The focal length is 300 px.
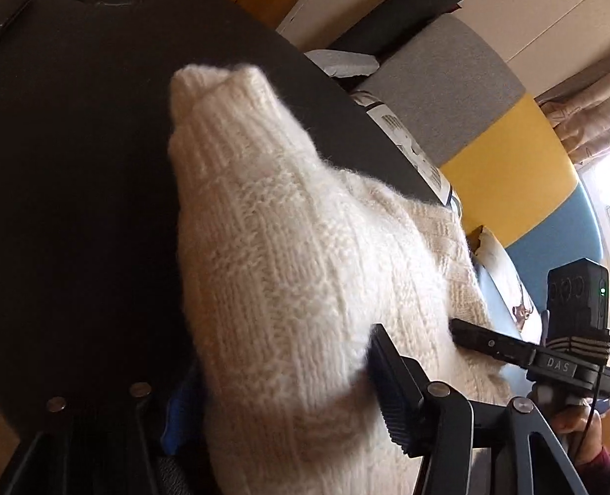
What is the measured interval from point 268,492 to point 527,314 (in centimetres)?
106.3

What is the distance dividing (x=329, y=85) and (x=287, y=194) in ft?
1.330

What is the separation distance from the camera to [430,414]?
0.071 metres

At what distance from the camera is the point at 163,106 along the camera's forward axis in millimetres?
213

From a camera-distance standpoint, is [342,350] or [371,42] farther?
[371,42]

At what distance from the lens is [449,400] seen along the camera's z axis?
70 mm

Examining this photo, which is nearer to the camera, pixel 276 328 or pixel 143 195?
pixel 276 328

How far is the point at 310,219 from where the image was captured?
10.9cm

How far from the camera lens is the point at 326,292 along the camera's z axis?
9.9 cm

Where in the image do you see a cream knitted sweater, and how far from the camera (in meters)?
(289,276), 0.098 meters

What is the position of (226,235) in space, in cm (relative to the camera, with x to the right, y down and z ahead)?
(-2.7, -0.4, 10.4)

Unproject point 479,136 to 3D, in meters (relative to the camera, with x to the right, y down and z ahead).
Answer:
(0.578, -0.364, 0.837)

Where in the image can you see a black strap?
(3, 7)

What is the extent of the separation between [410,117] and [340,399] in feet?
3.253

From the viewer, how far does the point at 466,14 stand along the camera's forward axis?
0.795 metres

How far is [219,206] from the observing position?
109 millimetres

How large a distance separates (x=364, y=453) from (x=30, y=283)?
17.0 cm

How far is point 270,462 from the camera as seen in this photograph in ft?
0.272

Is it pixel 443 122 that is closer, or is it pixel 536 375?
pixel 536 375
